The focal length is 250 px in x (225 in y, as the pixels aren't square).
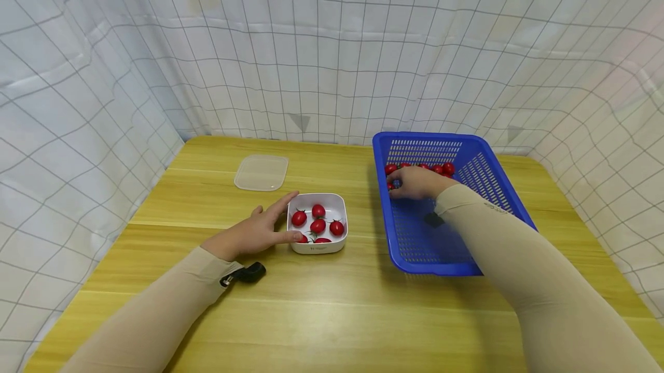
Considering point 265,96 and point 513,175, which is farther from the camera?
point 513,175

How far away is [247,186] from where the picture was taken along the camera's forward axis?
57.6 centimetres

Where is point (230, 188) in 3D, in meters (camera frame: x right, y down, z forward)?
(-0.260, 0.005, 0.573)

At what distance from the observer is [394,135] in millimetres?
585

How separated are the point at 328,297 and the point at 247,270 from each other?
14.9 centimetres

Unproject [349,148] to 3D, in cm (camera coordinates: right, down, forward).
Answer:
(1.8, -12.1, 70.3)

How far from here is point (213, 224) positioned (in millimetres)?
490

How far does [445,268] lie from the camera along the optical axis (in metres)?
0.39

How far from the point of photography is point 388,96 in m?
0.60

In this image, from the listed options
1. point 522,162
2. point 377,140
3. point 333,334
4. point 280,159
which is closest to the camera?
point 333,334

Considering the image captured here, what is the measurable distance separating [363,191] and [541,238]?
0.36 m

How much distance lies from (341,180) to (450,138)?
285 millimetres

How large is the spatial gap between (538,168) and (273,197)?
2.407 feet

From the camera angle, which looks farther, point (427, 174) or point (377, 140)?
point (377, 140)

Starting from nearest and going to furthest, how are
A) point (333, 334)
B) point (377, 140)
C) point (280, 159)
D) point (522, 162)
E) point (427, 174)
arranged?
1. point (333, 334)
2. point (427, 174)
3. point (377, 140)
4. point (280, 159)
5. point (522, 162)

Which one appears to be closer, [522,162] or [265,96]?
[265,96]

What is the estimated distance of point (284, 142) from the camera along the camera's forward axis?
699mm

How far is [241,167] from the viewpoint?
0.60 metres

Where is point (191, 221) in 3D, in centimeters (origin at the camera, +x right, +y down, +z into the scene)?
(-30.1, 7.5, 49.5)

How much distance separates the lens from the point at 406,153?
1.980 feet

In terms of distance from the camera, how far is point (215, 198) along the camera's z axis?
1.795 ft

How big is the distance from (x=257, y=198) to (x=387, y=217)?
0.30 m

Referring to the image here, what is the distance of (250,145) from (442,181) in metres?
0.50
